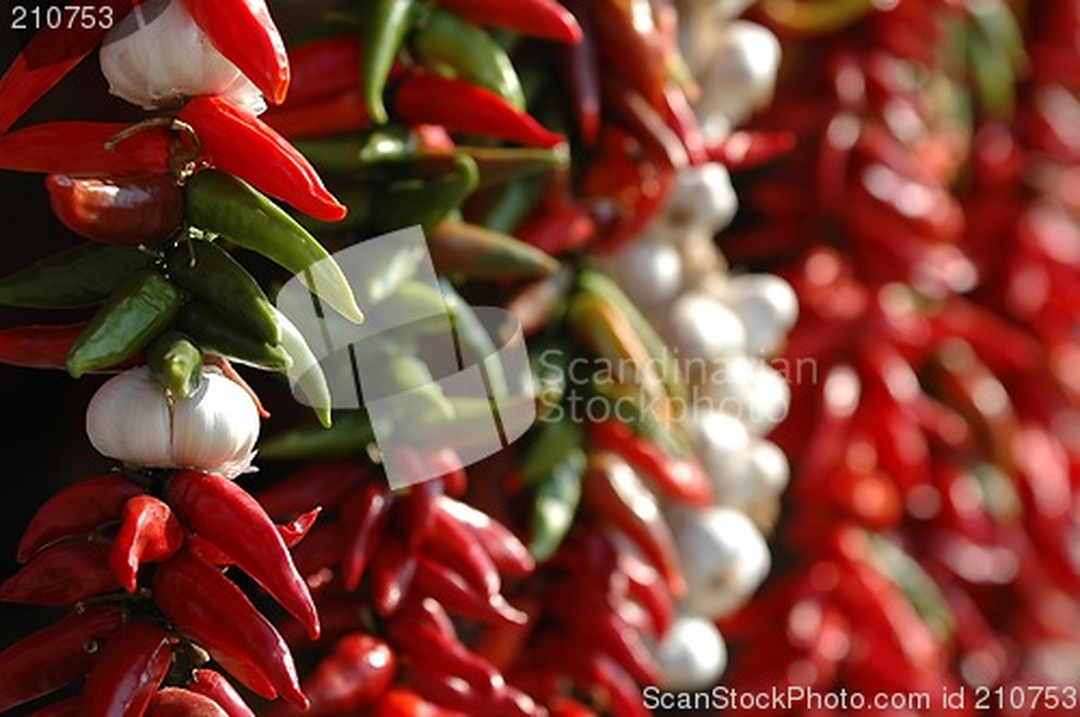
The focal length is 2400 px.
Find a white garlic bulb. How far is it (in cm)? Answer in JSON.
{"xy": [173, 424], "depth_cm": 74.5}
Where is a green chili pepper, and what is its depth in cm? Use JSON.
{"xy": [266, 234], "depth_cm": 74.5}
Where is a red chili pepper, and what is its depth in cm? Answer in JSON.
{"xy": [465, 109], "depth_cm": 87.9}
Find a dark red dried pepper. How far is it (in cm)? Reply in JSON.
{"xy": [243, 536], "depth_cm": 74.1}
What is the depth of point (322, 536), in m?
0.866
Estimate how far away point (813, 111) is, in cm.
121.2
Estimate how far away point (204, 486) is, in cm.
74.8
